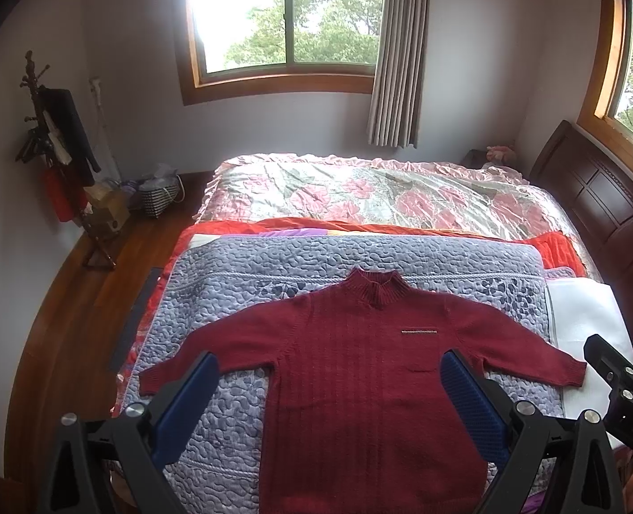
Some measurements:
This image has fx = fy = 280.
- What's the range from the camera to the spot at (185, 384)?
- Roughly 89 mm from the viewpoint.
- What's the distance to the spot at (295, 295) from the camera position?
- It's about 679 mm away.
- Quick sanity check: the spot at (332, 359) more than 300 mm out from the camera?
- yep
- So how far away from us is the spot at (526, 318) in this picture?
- Maybe 574 mm.
